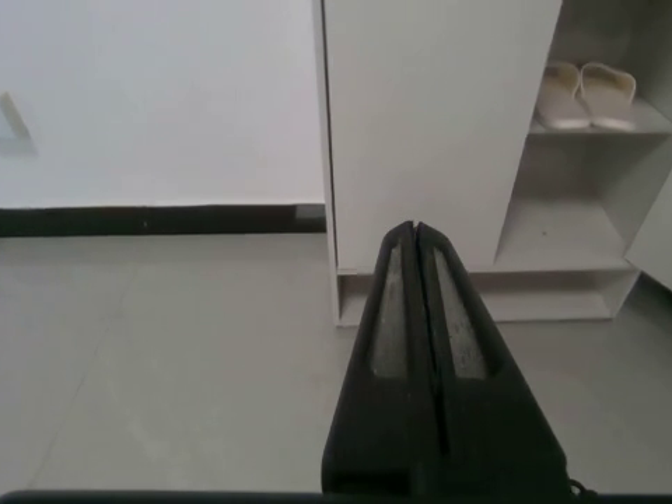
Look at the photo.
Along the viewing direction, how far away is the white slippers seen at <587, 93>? 684 millimetres
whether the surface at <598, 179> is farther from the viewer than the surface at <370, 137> yes
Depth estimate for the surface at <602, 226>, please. 803 millimetres
